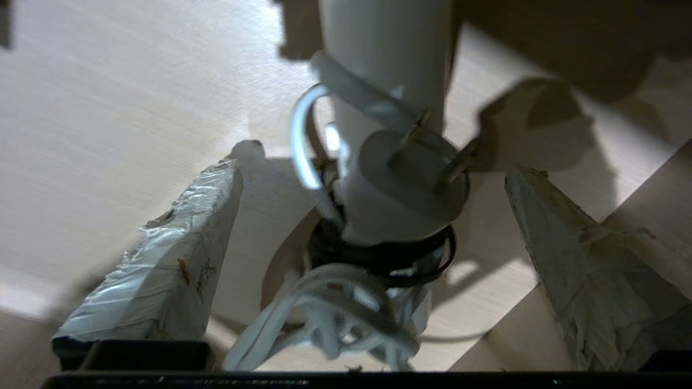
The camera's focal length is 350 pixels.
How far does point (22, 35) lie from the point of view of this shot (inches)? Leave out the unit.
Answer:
5.3
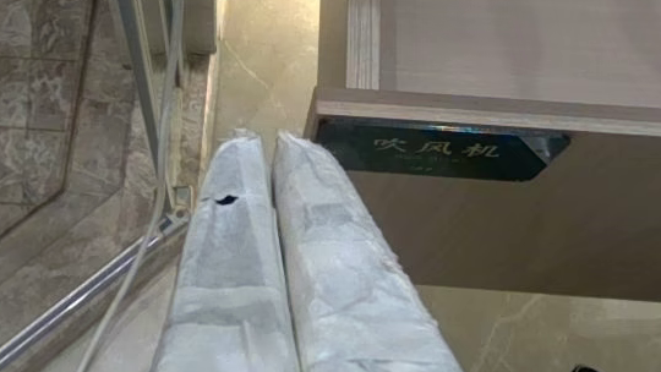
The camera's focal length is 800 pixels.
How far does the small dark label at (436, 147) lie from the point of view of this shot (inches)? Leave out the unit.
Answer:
12.2
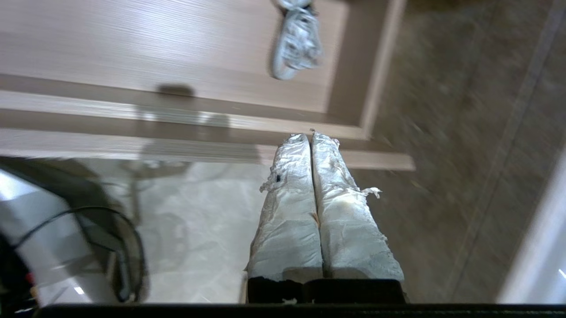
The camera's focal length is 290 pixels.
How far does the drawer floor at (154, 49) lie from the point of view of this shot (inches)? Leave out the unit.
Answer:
16.9
